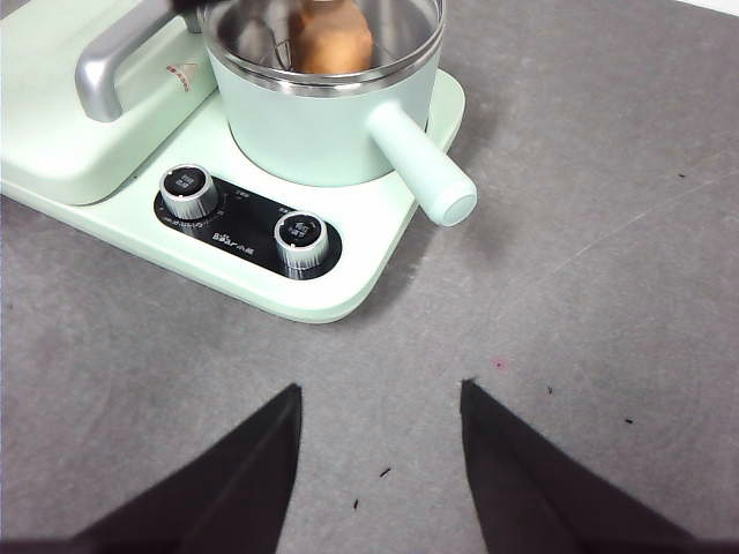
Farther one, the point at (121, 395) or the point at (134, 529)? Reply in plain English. Between the point at (121, 395) and the point at (134, 529), the object deeper in the scene is the point at (121, 395).
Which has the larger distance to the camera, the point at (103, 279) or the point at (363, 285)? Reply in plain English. Between the point at (103, 279) and the point at (363, 285), the object deeper in the scene is the point at (103, 279).
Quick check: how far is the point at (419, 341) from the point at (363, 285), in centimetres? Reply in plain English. The vector from the point at (419, 341) to the point at (363, 285) has a length of 6.9 centimetres.
